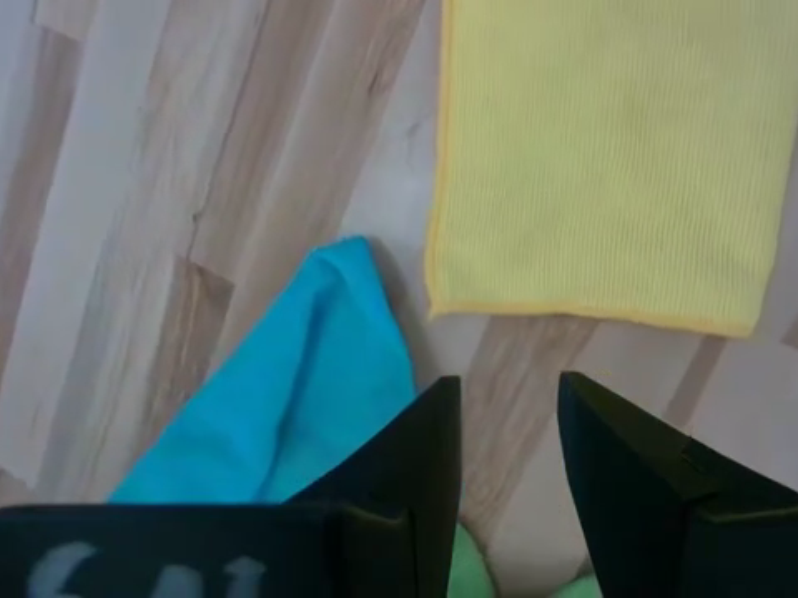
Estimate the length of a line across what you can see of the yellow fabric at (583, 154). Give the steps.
True size: about 14.6 cm
Edge pixels: (439, 145), (787, 168)
Apparent size = sqrt((787 - 439)^2 + (168 - 145)^2) = 349 px
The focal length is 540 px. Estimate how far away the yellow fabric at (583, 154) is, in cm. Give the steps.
Depth = focal length * true size / apparent size = 540 * 14.6 / 349 = 22.6 cm
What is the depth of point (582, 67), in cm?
23.1
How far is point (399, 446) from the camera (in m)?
0.073
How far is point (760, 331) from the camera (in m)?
0.229
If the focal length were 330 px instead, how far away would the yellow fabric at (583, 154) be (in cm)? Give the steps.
Depth = focal length * true size / apparent size = 330 * 14.6 / 349 = 13.8 cm
